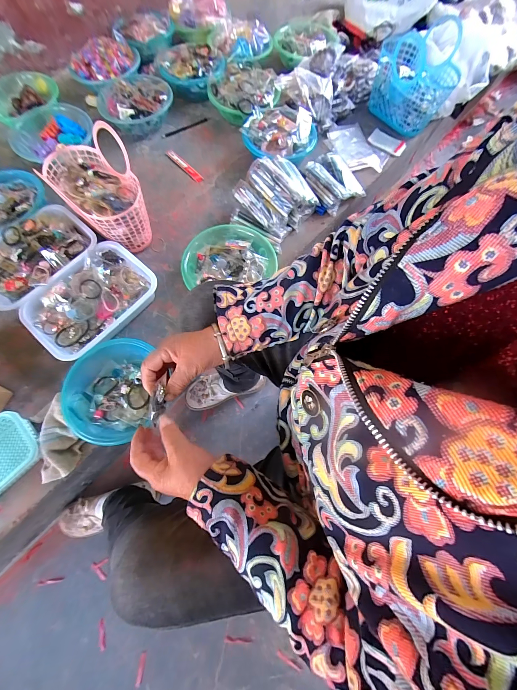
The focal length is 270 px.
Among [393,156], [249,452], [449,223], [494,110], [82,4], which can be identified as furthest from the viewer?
[494,110]

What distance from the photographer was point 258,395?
0.840 m

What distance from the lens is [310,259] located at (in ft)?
1.161

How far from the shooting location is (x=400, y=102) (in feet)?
3.002

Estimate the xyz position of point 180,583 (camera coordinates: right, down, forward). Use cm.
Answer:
(-9.3, 28.3, 32.5)

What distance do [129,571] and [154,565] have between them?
31 millimetres

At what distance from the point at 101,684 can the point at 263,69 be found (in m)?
1.805

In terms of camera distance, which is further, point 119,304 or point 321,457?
point 119,304

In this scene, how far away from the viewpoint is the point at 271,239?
2.556ft

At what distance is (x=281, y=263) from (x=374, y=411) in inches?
28.50

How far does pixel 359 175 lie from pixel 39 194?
0.976m

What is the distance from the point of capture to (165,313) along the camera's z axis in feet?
2.391

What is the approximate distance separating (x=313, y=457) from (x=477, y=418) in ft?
0.473

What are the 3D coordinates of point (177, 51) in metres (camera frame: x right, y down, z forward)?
(-0.299, -1.081, 1.010)

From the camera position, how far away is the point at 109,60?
0.970 meters

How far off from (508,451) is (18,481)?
2.695 feet

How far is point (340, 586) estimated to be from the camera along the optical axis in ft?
0.798

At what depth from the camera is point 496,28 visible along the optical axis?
1072 millimetres

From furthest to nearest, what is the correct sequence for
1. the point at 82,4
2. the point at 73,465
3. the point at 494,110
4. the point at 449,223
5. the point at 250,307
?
the point at 494,110 > the point at 82,4 > the point at 73,465 > the point at 250,307 > the point at 449,223

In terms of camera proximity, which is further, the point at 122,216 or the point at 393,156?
the point at 393,156

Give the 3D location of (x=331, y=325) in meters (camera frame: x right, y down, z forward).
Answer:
(0.065, -0.018, 0.246)

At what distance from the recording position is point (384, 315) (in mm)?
165

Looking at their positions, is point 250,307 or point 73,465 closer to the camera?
point 250,307
